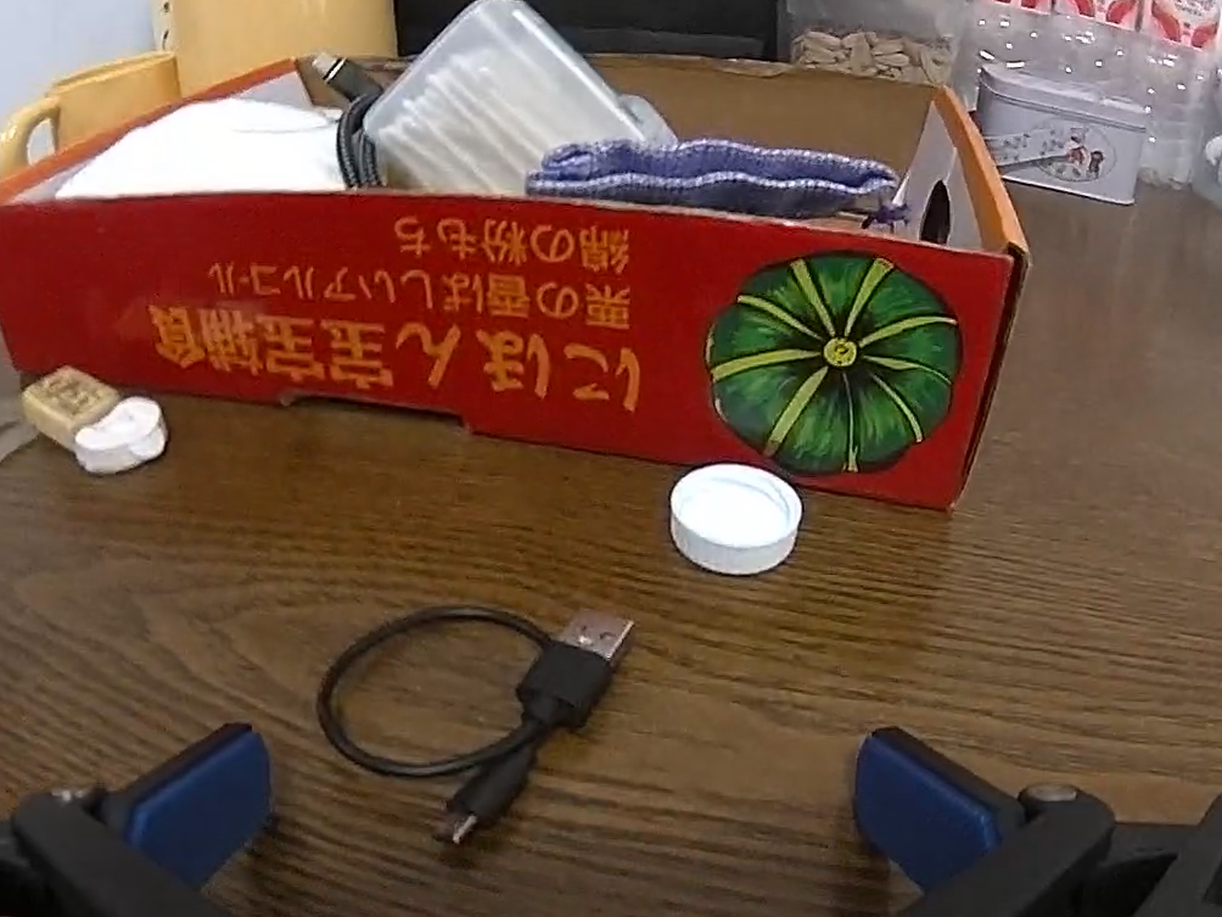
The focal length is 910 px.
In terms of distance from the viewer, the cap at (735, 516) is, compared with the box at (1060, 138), closer.
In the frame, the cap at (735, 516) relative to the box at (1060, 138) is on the left.
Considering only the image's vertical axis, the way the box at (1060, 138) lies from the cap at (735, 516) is up.
